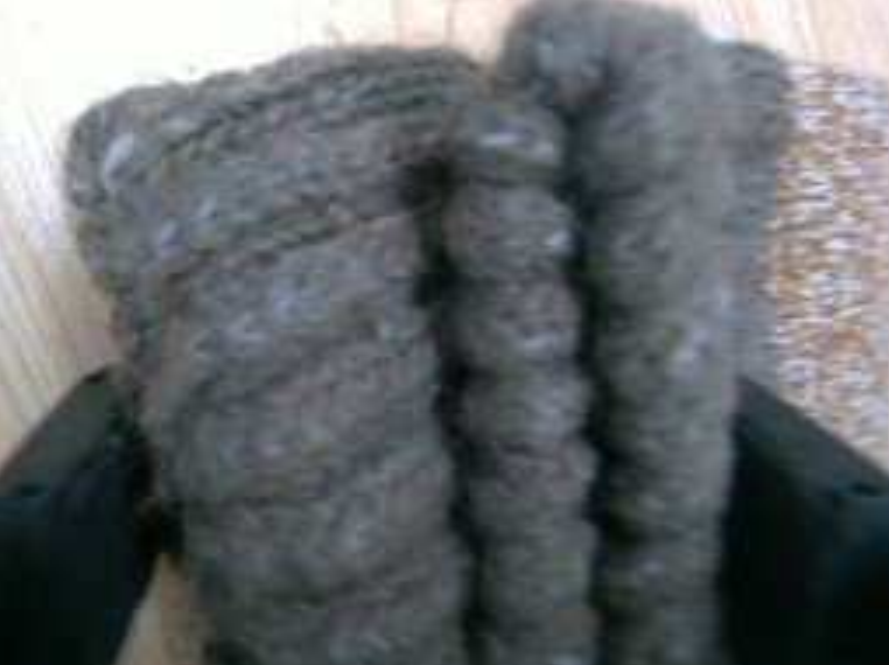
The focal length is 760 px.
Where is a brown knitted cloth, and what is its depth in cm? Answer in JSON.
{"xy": [421, 246], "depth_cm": 7.1}
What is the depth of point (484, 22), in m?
0.155
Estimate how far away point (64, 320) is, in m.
0.127
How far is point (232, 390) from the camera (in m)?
0.068
